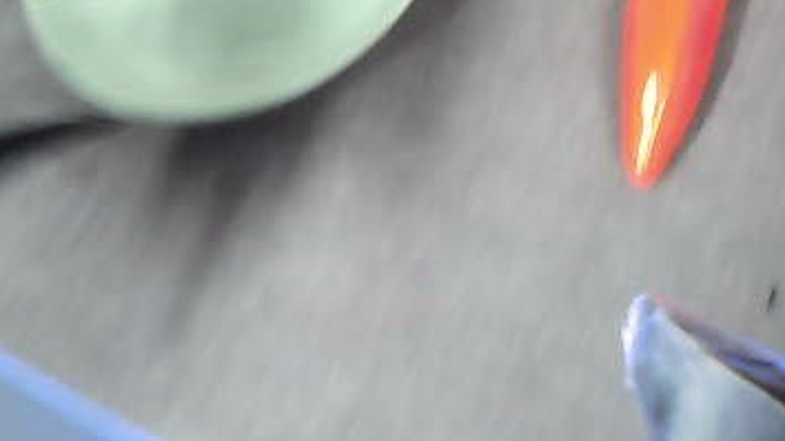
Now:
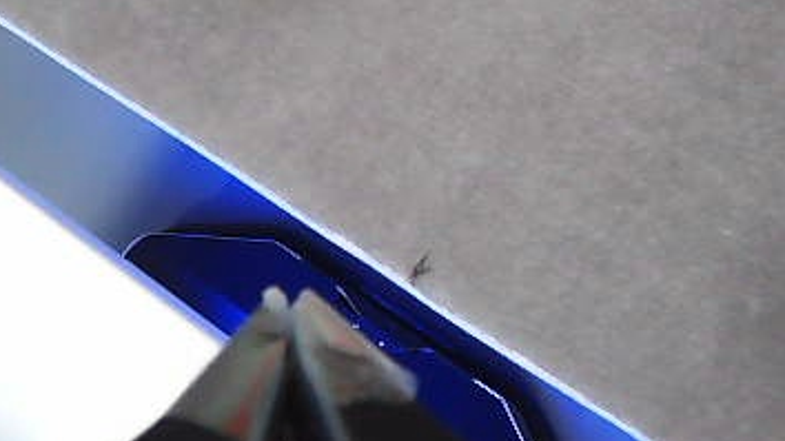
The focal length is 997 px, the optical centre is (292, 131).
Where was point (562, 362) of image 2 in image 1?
out of view
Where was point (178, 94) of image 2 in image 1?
[72, 360]
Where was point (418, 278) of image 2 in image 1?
out of view
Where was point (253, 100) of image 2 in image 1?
[141, 358]
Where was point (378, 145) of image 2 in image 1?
[258, 388]
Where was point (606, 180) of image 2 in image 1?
[473, 397]
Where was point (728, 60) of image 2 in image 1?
[569, 263]
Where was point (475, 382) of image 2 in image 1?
out of view
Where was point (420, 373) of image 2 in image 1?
out of view
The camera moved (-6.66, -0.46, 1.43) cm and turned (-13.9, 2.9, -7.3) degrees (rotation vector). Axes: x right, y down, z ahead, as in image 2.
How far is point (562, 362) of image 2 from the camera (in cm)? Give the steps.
In image 1: out of view, so can't triangulate
Estimated depth ~ 31.9 cm
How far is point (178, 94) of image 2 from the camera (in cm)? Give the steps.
In image 1: (72, 360)
Lens distortion: small
With the camera's turn undone = (72, 360) rotated by (13.9, -2.9, 7.3) degrees = (12, 84)
Shift in x = 12 - 178 = -166 px
Pixels from centre = 12 - 292 = -280 px
Depth = (focal length * move right - pixels from centre * move ahead) / shift = (997 * (-6.66) - (-280) * 1.43) / (-166) = (-6640.02 - (-400.4)) / (-166) = -6239.62 / (-166) = 37.6 cm
